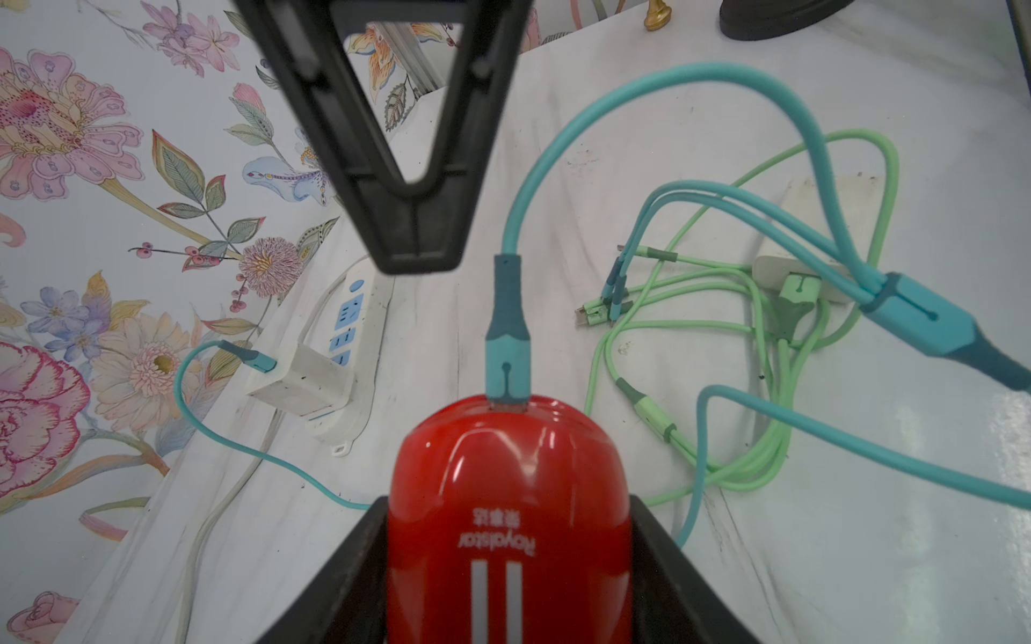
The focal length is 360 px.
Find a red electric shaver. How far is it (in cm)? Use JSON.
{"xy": [510, 502], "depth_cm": 6.5}
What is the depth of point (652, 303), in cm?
23.9
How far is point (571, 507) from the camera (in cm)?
6.6
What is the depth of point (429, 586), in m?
0.06
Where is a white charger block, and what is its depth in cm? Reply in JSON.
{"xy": [302, 374], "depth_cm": 26.9}
